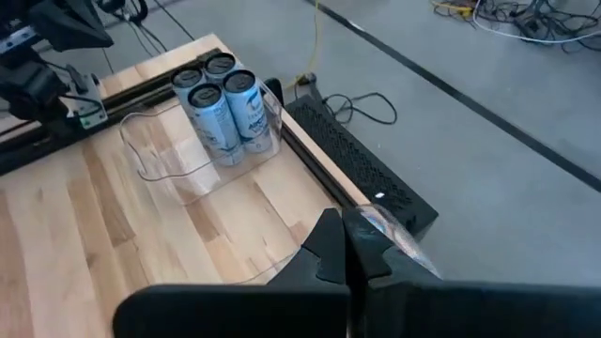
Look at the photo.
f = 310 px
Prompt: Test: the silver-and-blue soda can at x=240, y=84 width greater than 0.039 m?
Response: yes

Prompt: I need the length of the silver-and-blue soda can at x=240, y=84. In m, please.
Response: 0.156

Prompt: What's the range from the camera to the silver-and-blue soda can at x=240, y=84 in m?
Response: 0.486

